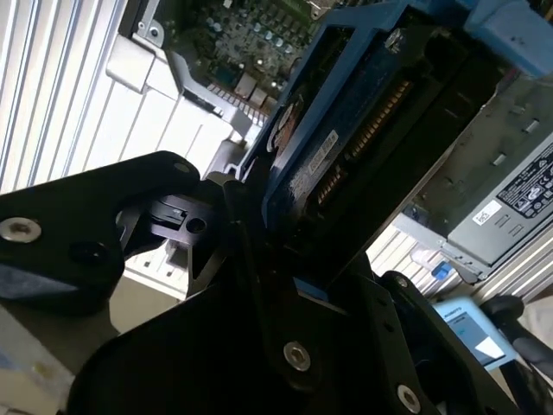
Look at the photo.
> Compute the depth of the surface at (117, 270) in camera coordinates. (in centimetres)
It's 7.0 cm away.
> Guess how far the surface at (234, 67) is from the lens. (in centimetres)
40.4 cm, roughly.
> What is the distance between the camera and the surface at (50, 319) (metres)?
About 0.063 m from the camera.
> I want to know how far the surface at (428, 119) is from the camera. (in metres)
Estimated at 0.086 m.
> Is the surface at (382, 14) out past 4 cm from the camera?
Yes.
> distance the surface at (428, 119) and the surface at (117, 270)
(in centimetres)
Best guess: 8.1 cm.
